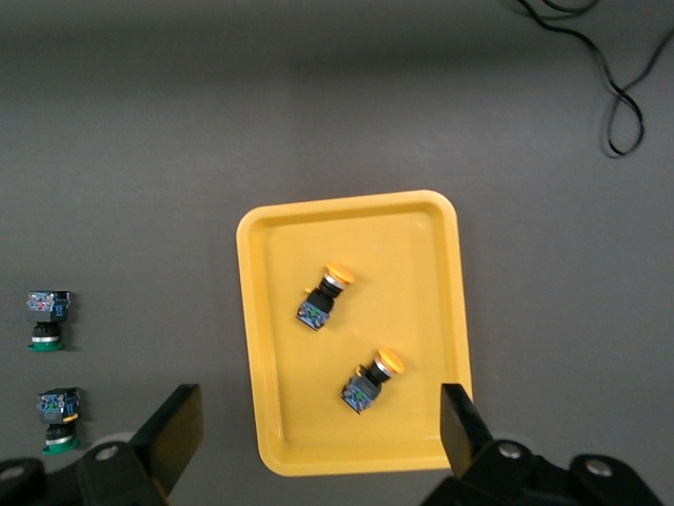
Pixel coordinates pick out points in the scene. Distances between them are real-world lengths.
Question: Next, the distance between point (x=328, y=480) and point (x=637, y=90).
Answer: Just about 61.9 cm.

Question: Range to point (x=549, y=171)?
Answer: 49.5 cm from the camera.

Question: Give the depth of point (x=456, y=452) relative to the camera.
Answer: I'd estimate 12.7 cm.

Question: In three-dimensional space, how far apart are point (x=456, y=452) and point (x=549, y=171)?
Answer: Close to 45.9 cm.

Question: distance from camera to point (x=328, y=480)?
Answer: It's about 52.9 cm away.

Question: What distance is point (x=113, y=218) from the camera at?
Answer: About 54.7 cm.

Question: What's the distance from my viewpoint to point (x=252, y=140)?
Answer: The depth is 52.7 cm.

